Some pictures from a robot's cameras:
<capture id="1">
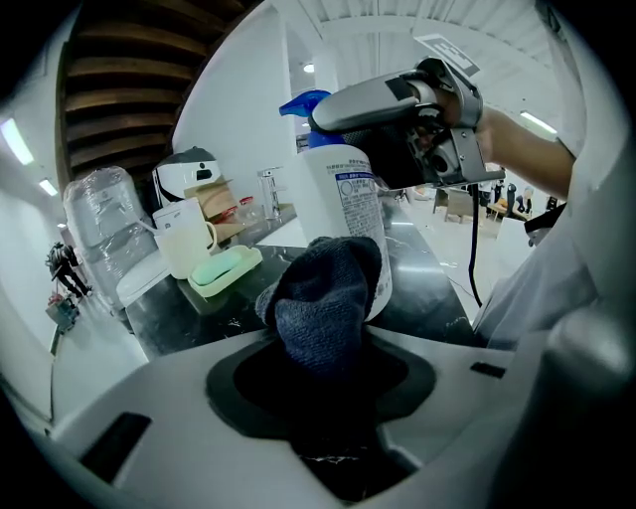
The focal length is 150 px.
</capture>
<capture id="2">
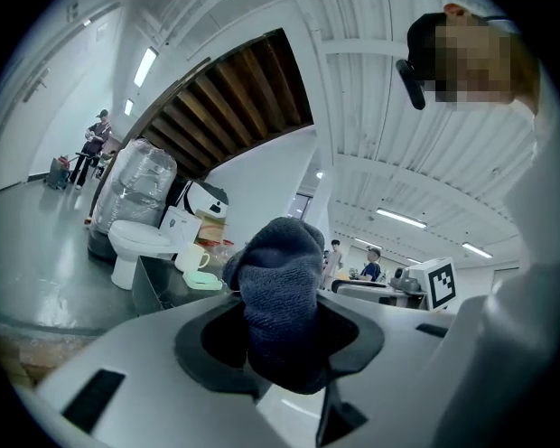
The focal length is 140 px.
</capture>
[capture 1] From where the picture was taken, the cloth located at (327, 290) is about 83 mm away.
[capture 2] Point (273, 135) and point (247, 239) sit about 1517 mm from each other.
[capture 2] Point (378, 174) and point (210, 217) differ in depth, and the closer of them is point (210, 217).
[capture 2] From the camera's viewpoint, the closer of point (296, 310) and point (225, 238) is point (296, 310).
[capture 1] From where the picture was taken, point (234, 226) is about 823 mm away.
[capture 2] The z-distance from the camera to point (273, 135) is 1770 mm.
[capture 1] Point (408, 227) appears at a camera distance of 356 mm.
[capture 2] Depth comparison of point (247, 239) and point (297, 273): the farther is point (247, 239).
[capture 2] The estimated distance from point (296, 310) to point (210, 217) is 1406 mm.
